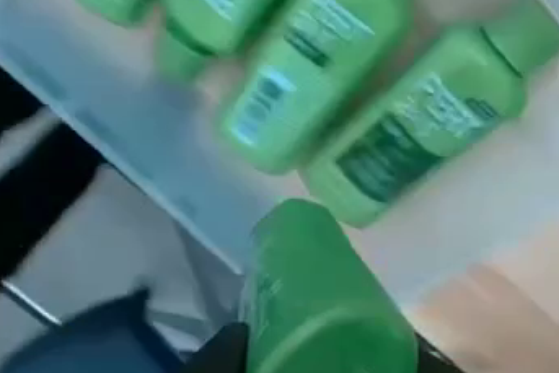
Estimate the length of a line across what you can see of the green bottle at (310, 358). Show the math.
Real size ≈ 2.6 cm
Edges: (246, 357), (416, 362)
Size in the image = sqrt((416 - 246)^2 + (362 - 357)^2) = 170 px
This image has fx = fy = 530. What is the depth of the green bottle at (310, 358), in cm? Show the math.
Depth = focal length * real size / size in the image = 530 * 2.6 / 170 = 8.1 cm
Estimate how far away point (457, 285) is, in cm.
24.4
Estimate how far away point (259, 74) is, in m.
0.19
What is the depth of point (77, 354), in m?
0.87
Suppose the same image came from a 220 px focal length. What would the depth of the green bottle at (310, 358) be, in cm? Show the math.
Depth = focal length * real size / size in the image = 220 * 2.6 / 170 = 3.4 cm
